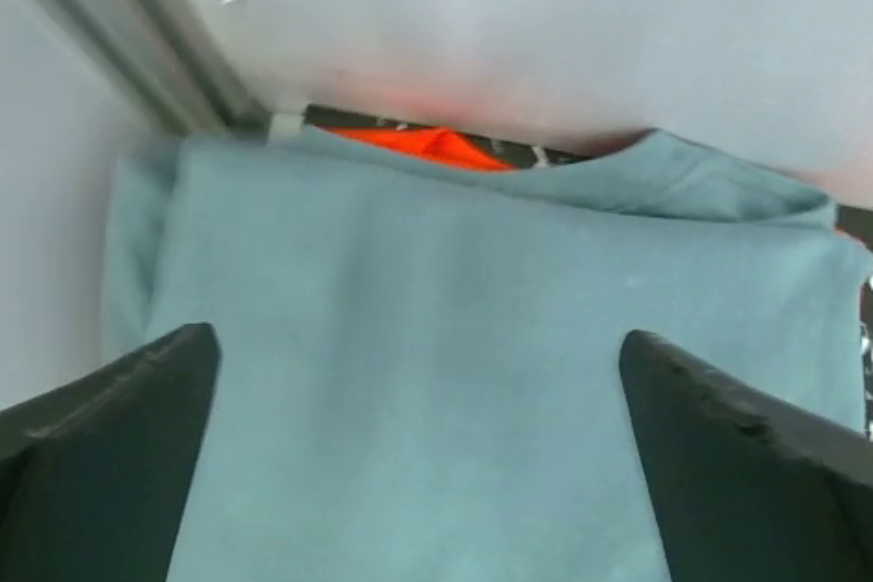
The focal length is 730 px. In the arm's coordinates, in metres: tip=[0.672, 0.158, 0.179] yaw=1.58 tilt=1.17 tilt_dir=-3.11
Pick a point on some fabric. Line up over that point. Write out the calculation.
Fabric: at (418, 521)
Going straight down, the gripper lands at: (431, 411)
Gap right in the picture: about -0.004 m
Gap up in the picture: about -0.039 m
Picture right, in the arm's axes = (cos(yaw), sin(yaw)) = (cos(1.58), sin(1.58)) = (-0.009, 1.000)
Picture up, in the arm's axes = (-sin(yaw), cos(yaw)) = (-1.000, -0.009)
Move = gap right * picture right + gap up * picture up = -0.004 * (-0.009, 1.000) + (-0.039) * (-1.000, -0.009) = (0.039, -0.004) m
New position = tip + move = (0.672, 0.158) + (0.039, -0.004) = (0.711, 0.154) m
Distance to move = sqrt(0.039^2 + (-0.004)^2) = 0.039 m
Lined up before the move (within 0.02 m)? 0.039 >= 0.02, so no
